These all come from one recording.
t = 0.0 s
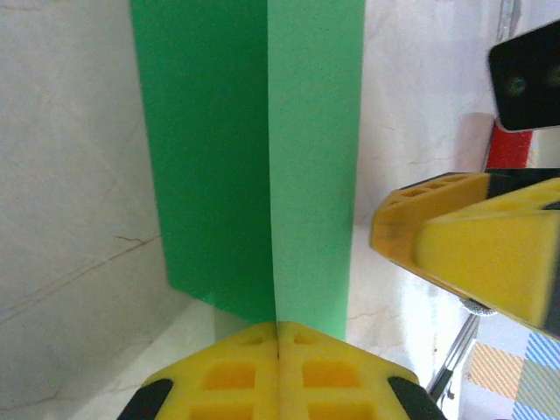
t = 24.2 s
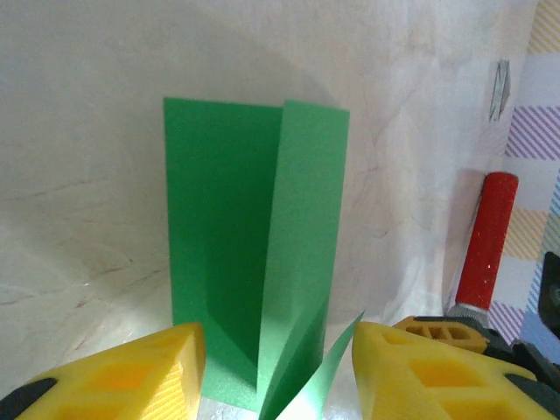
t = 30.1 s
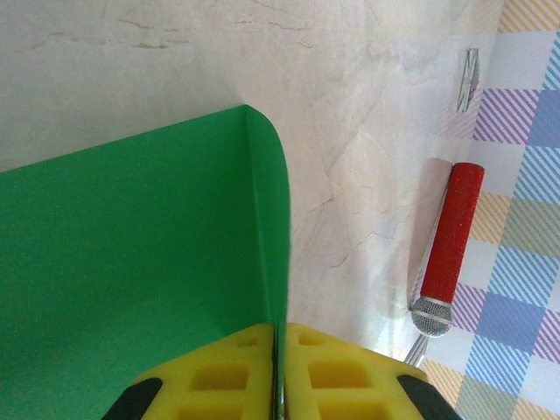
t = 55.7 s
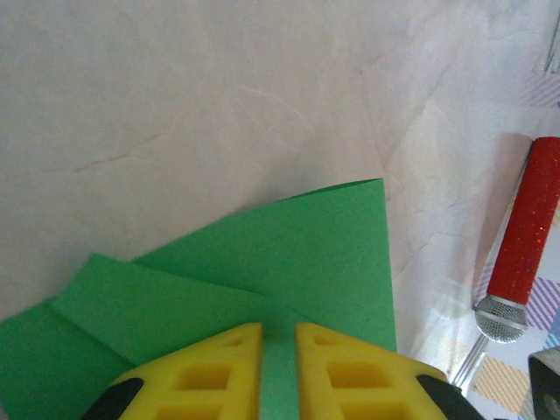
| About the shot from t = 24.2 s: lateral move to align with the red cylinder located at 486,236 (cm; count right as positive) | +27.6 |
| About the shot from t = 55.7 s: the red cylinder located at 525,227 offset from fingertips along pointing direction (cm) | 25.8 |
